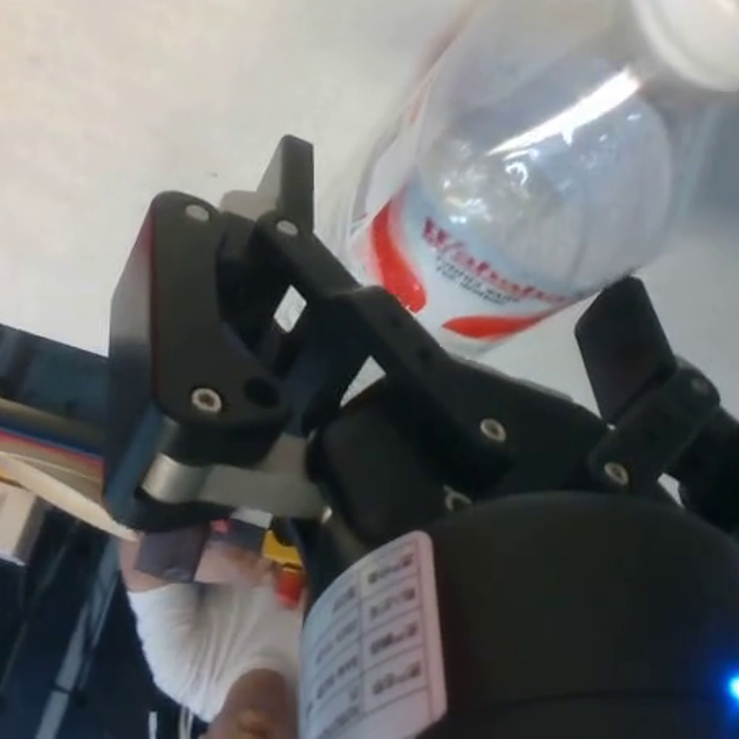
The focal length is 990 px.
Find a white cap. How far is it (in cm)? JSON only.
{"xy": [730, 18], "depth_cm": 16.4}
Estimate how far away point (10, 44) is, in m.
0.32
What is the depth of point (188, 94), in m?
0.32
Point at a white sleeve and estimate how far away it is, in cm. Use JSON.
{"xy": [206, 636], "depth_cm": 183.9}
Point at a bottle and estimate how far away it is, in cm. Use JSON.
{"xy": [528, 179], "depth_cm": 21.3}
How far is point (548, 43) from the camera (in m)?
0.20
